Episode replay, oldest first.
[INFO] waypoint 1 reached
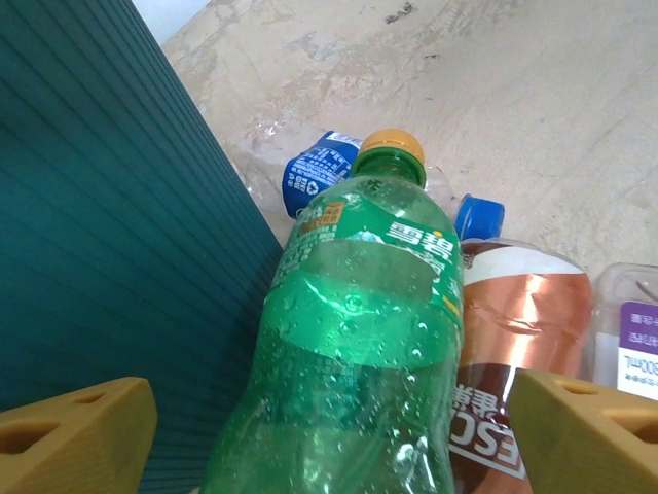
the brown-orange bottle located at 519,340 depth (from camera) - 13.0cm
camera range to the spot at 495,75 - 28.0cm
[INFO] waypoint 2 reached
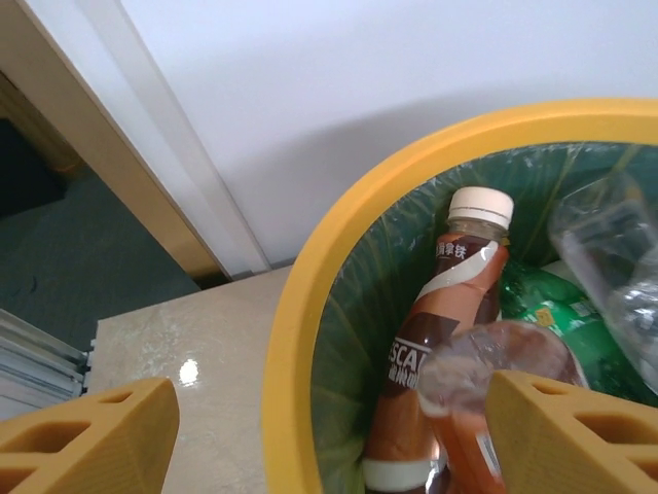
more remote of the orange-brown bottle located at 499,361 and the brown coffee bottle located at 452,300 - the brown coffee bottle
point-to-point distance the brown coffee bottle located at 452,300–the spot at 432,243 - 5.0cm
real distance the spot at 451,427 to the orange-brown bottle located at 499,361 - 3.2cm
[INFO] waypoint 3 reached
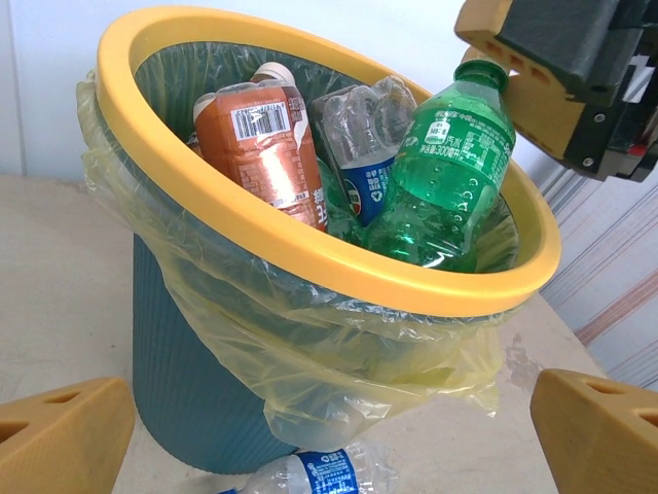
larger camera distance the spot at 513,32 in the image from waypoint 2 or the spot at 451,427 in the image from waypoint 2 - the spot at 513,32 in the image from waypoint 2
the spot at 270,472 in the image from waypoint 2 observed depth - 13.2cm
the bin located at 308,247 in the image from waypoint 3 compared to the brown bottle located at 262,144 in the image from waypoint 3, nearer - the bin
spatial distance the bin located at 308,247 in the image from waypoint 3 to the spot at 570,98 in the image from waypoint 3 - 12.1cm
